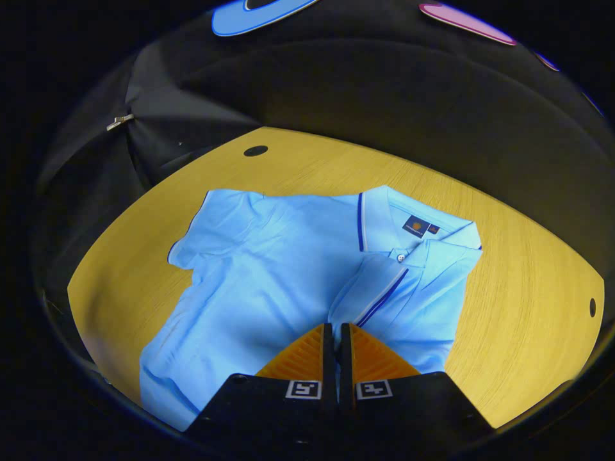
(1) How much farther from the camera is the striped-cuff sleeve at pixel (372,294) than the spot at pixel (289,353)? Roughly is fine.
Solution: 6 centimeters
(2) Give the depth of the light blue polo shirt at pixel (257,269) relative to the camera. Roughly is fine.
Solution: 20 centimeters
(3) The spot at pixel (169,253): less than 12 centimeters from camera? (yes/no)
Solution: no
